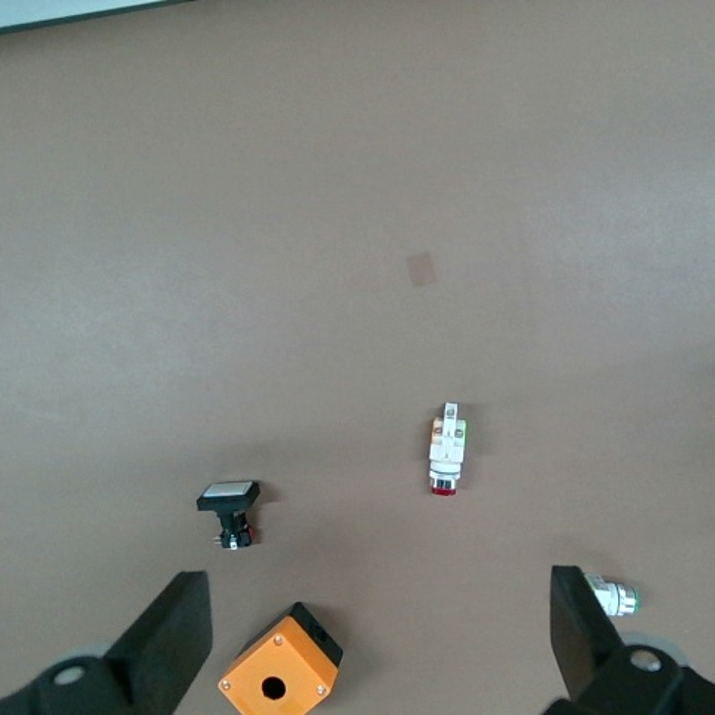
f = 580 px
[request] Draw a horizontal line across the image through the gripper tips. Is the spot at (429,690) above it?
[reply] No.
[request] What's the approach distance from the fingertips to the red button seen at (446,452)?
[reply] 34.6 cm.
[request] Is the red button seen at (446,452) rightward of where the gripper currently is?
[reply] Yes.
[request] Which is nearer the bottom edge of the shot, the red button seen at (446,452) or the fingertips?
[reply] The fingertips.
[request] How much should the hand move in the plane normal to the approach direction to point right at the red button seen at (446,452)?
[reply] 3.3 cm to the right and 4.7 cm down.
